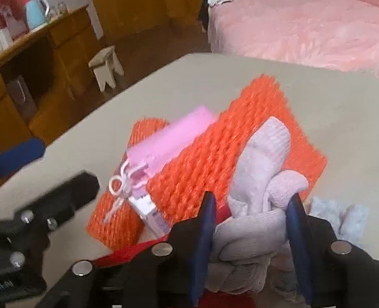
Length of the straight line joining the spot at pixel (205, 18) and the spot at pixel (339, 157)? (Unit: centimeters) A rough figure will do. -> 169 centimeters.
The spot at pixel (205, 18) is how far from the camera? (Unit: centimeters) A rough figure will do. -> 166 centimeters.
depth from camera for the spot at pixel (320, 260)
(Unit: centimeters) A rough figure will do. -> 7 centimeters.
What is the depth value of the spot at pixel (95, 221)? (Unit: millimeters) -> 253 millimeters.
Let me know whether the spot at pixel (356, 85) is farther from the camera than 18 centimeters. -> Yes.
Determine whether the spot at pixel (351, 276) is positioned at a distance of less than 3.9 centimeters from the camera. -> No.
